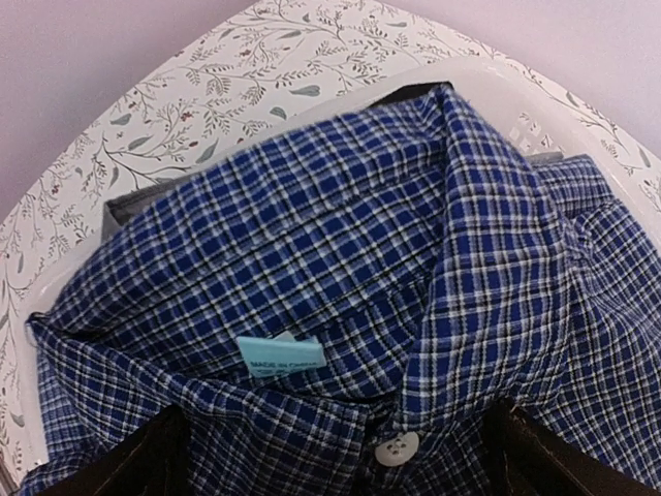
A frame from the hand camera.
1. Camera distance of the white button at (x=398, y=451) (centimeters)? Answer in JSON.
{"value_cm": 7.6}
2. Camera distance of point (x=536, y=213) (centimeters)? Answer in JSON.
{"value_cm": 8.8}
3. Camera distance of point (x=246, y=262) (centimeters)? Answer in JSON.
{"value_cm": 9.0}
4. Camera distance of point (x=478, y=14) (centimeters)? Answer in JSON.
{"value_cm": 33.9}
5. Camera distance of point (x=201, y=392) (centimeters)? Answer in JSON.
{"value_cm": 8.1}
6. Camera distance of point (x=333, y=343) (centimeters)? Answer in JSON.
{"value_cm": 8.4}
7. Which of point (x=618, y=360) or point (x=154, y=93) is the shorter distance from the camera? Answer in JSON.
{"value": "point (x=618, y=360)"}
